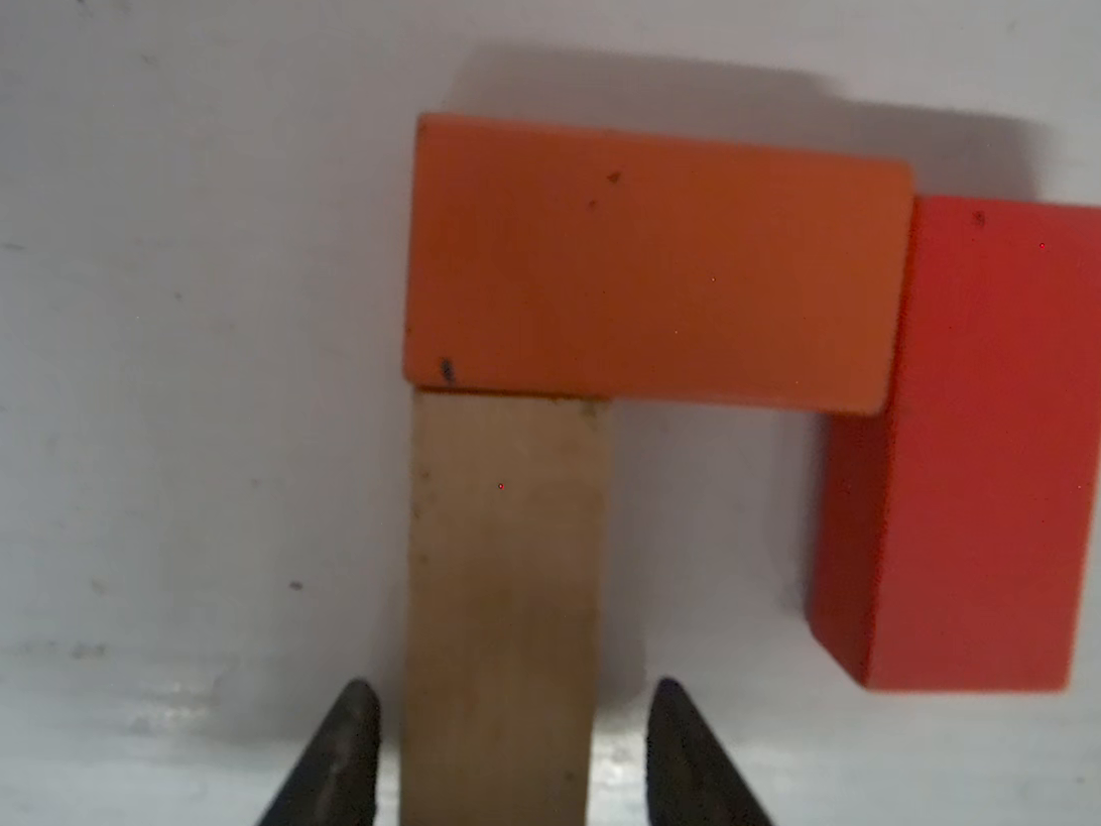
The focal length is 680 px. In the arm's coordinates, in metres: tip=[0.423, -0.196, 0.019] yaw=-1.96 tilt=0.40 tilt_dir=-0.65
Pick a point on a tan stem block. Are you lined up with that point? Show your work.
Tan stem block: at (504, 627)
Where the gripper would land: (508, 711)
Error right in the picture ≈ -0.001 m
Error up in the picture ≈ 0.017 m
Picture right, in the arm's axes = (cos(yaw), sin(yaw)) = (cos(-1.96), sin(-1.96)) = (-0.379, -0.925)
Picture up, in the arm's axes = (-sin(yaw), cos(yaw)) = (0.925, -0.379)
Move = error right × picture right + error up × picture up = -0.001 × (-0.379, -0.925) + 0.017 × (0.925, -0.379) = (0.016, -0.006) m
Goal = tip + move = (0.423, -0.196) + (0.016, -0.006) = (0.439, -0.202) m
Length of the move = √(0.016² + (-0.006)²) = 0.017 m
Lined up (within 0.02 m)? 0.017 < 0.02, so yes
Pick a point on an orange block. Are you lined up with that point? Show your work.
Orange block: at (654, 265)
Where the gripper would land: (508, 711)
Error right in the picture ≈ 0.016 m
Error up in the picture ≈ 0.058 m
Picture right, in the arm's axes = (cos(yaw), sin(yaw)) = (cos(-1.96), sin(-1.96)) = (-0.379, -0.925)
Picture up, in the arm's axes = (-sin(yaw), cos(yaw)) = (0.925, -0.379)
Move = error right × picture right + error up × picture up = 0.016 × (-0.379, -0.925) + 0.058 × (0.925, -0.379) = (0.048, -0.037) m
Goal = tip + move = (0.423, -0.196) + (0.048, -0.037) = (0.471, -0.233) m
Length of the move = √(0.048² + (-0.037)²) = 0.061 m
Lined up (within 0.02 m)? 0.061 ≥ 0.02, so no
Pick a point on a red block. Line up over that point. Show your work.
Red block: at (969, 448)
Where the gripper would land: (508, 711)
Error right in the picture ≈ 0.057 m
Error up in the picture ≈ 0.036 m
Picture right, in the arm's axes = (cos(yaw), sin(yaw)) = (cos(-1.96), sin(-1.96)) = (-0.379, -0.925)
Picture up, in the arm's axes = (-sin(yaw), cos(yaw)) = (0.925, -0.379)
Move = error right × picture right + error up × picture up = 0.057 × (-0.379, -0.925) + 0.036 × (0.925, -0.379) = (0.012, -0.066) m
Goal = tip + move = (0.423, -0.196) + (0.012, -0.066) = (0.435, -0.262) m
Length of the move = √(0.012² + (-0.066)²) = 0.067 m
Already lined up (within 0.02 m)? 0.067 ≥ 0.02, so no
